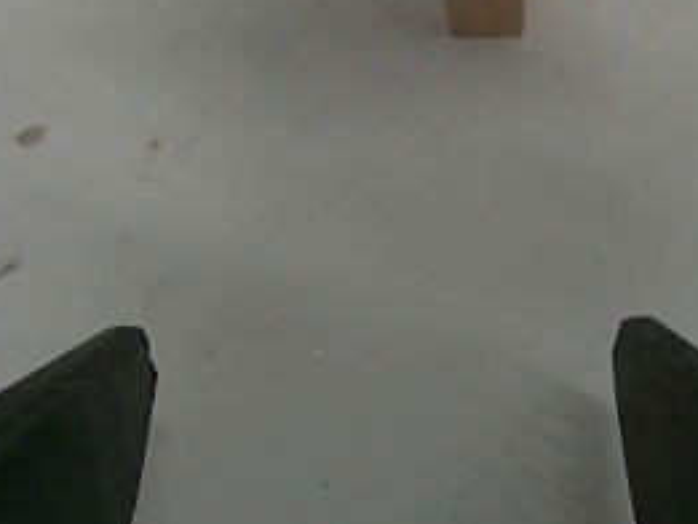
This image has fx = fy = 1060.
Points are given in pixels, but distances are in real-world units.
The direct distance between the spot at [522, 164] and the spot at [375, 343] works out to 4.1cm.
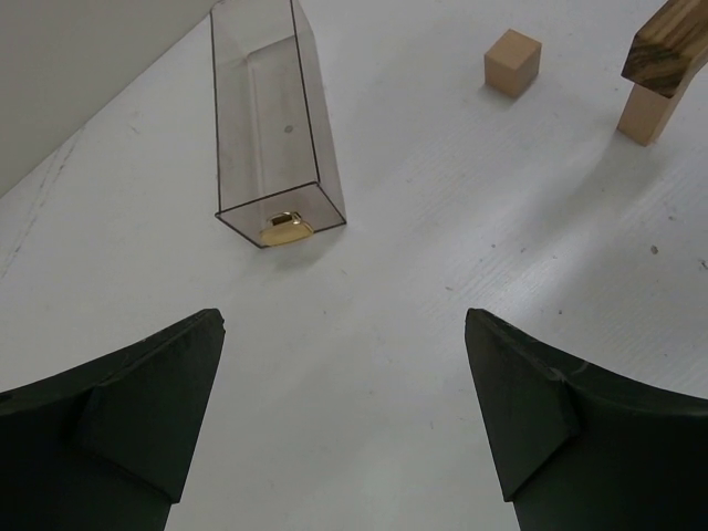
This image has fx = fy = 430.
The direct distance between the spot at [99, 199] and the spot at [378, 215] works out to 30.2cm.
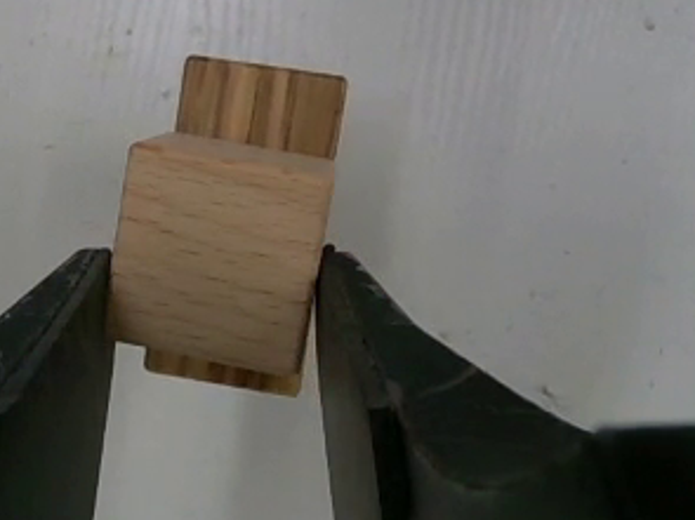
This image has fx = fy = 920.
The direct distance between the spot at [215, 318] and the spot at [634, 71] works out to 17.5cm.
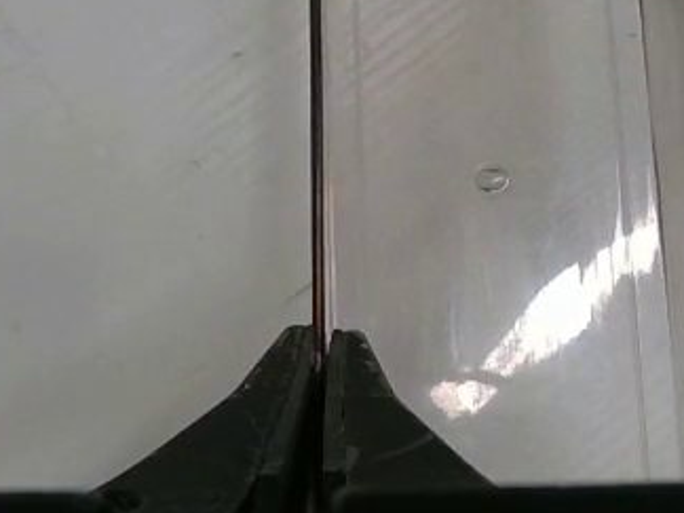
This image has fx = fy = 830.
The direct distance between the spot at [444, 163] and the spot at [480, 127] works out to 1.4cm.
